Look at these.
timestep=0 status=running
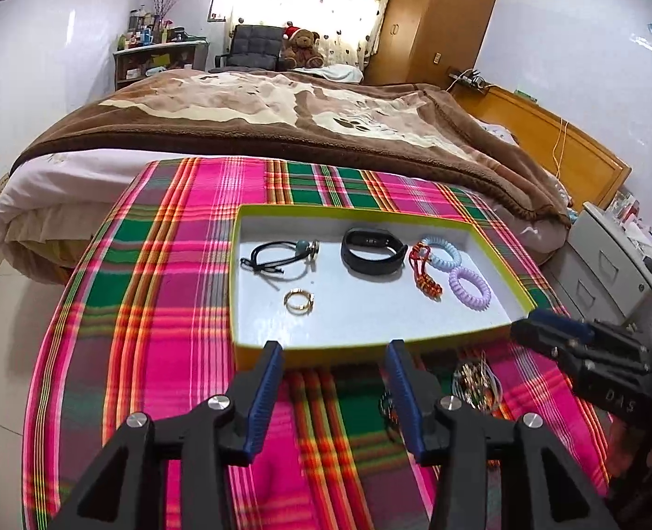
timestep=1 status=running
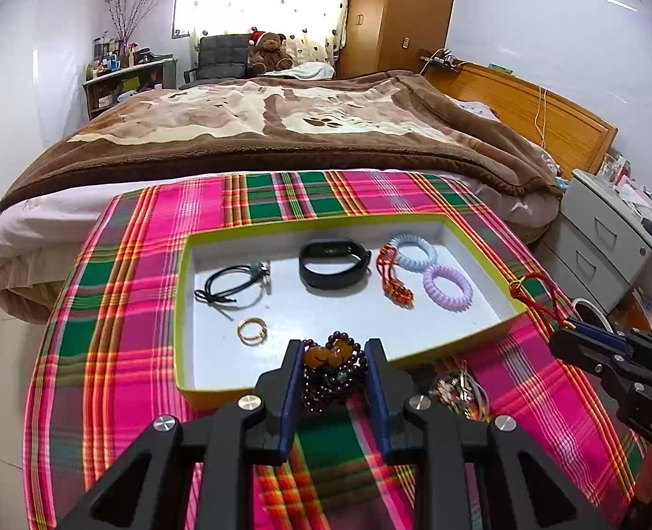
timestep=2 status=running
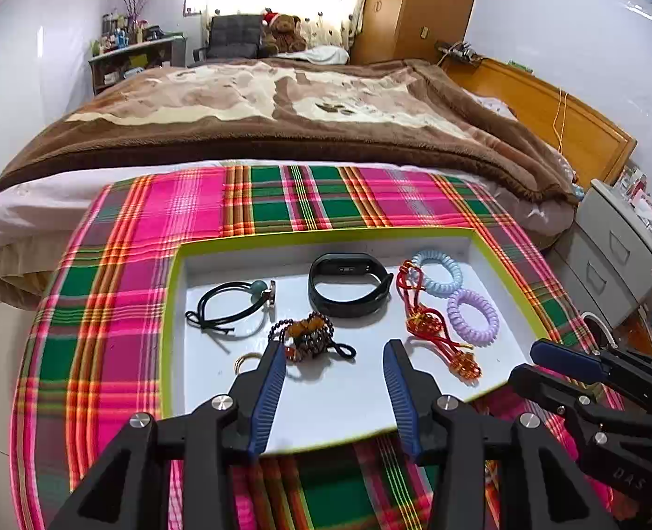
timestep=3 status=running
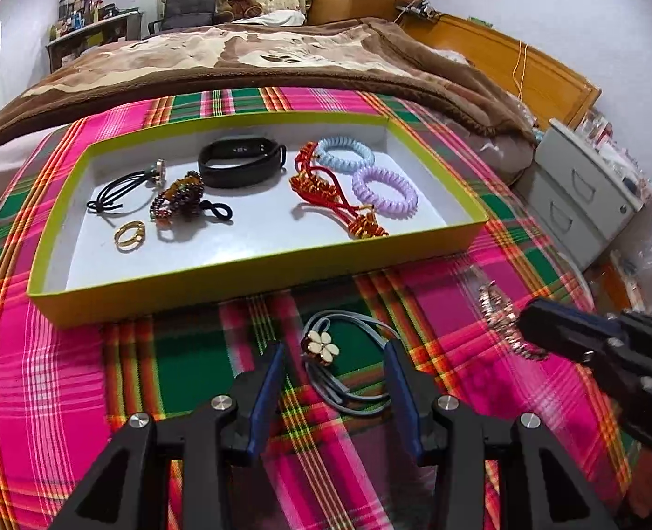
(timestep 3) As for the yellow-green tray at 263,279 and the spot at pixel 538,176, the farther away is the spot at pixel 538,176.
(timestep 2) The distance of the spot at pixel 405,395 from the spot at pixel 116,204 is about 347 mm.
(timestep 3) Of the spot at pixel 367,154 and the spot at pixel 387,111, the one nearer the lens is the spot at pixel 367,154.
